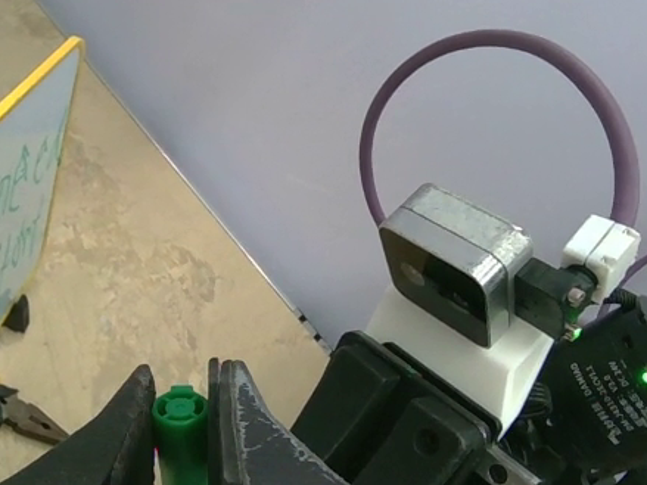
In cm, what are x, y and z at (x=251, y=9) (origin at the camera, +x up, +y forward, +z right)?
(26.5, 72.8, -8.4)

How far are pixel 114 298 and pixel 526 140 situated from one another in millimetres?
435

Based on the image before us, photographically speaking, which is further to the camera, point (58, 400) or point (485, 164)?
point (485, 164)

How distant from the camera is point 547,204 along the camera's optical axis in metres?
0.683

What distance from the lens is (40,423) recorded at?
0.431 m

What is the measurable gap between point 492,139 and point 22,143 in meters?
0.483

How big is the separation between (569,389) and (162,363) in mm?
395

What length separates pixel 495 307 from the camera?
0.651 ft

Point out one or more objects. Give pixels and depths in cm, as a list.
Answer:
- green cap [183, 462]: 13.1 cm

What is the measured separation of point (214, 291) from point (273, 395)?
129 millimetres

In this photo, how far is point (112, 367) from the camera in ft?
1.709

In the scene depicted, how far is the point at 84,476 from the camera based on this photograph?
0.075 metres

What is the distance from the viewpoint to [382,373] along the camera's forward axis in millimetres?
210

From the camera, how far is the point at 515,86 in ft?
2.165

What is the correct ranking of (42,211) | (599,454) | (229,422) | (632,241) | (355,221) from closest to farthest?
(229,422) < (632,241) < (599,454) < (42,211) < (355,221)

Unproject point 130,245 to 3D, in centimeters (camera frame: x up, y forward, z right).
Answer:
(-0.3, 62.5, -19.7)

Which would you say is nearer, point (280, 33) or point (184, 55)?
point (280, 33)

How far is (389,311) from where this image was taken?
0.776ft
